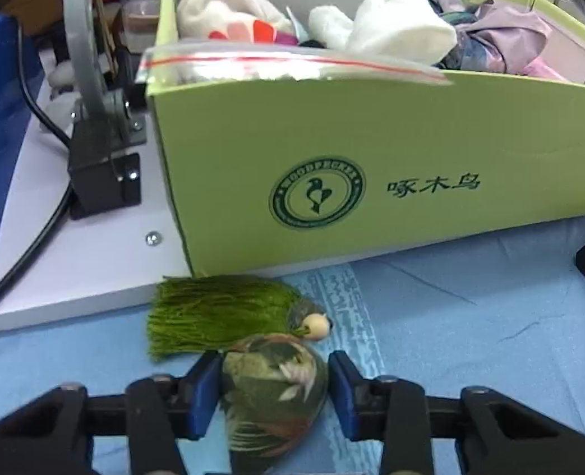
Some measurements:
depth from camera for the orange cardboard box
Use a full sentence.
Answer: I don't see the orange cardboard box anywhere in the frame.
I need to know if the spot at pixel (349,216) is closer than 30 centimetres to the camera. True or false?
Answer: True
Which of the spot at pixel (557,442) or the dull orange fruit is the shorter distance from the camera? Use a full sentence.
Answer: I don't see any dull orange fruit in this image.
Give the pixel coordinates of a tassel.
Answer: (212,316)
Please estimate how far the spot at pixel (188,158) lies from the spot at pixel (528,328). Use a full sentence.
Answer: As the crow flies, the spot at pixel (188,158) to the spot at pixel (528,328) is 17.8 centimetres.
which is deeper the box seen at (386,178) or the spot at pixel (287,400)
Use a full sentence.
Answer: Out of the box seen at (386,178) and the spot at pixel (287,400), the one further from the camera is the box seen at (386,178).
